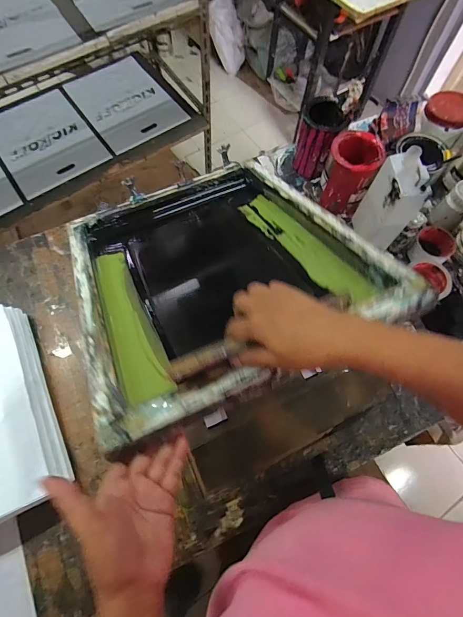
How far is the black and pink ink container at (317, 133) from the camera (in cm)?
79.5
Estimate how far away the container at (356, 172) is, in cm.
74.6
